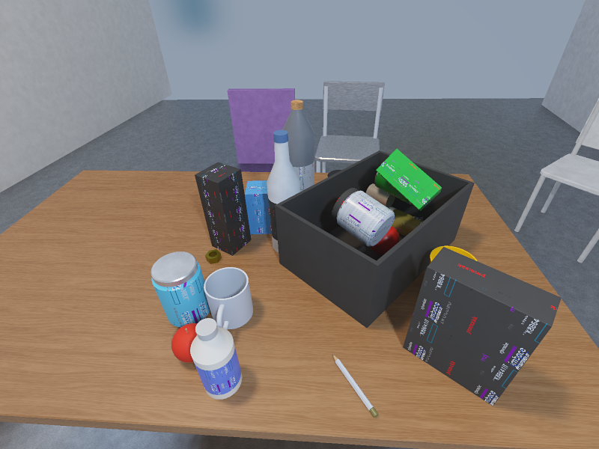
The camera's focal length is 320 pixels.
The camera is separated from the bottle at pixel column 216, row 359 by 466 millimeters.
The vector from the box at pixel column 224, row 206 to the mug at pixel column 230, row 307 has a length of 233 millimeters.
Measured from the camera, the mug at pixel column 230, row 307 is 597 millimeters away.
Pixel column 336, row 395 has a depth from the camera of 529 millimeters.
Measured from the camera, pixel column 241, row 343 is 610 millimeters away.
